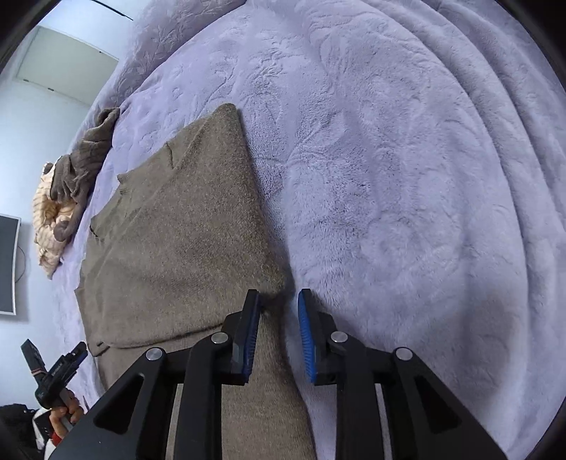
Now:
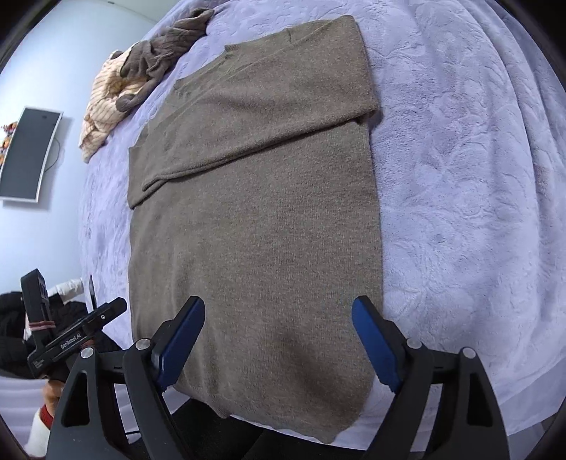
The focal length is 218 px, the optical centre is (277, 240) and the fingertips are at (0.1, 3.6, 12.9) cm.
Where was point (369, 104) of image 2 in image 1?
[268, 288]
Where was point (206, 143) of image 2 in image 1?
[126, 318]
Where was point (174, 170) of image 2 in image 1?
[112, 341]
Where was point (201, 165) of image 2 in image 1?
[131, 344]
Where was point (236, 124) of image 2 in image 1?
[143, 302]
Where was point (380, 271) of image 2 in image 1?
out of view
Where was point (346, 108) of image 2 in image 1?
[243, 297]
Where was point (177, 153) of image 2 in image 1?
[108, 323]
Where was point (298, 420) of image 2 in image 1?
out of view
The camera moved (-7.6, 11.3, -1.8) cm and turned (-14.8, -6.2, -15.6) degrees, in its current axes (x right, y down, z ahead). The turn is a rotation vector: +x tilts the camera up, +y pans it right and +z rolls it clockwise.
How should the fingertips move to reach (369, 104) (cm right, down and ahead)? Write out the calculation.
Match in image 1: (268, 288)
Lens distortion: too large to triangulate
Depth by eye ≈ 15.0 cm
Right of the camera ≈ 8.0 cm
Down from the camera ≈ -11.9 cm
From the fingertips = (right, down, depth) - fingertips = (8.0, -11.9, 15.0) - (0.1, 3.6, 12.9) = (7.9, -15.5, 2.1) cm
Would the fingertips close on that exact spot? no
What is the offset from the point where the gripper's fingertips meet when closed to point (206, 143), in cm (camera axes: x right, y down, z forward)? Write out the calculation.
Match in image 1: (126, 318)
Lens distortion: too large to triangulate
Depth by eye ≈ 25.0 cm
Right of the camera ≈ -9.2 cm
Down from the camera ≈ -12.5 cm
From the fingertips = (right, down, depth) - fingertips = (-9.2, -12.5, 25.0) - (0.1, 3.6, 12.9) = (-9.3, -16.1, 12.1) cm
Would the fingertips close on that exact spot? no
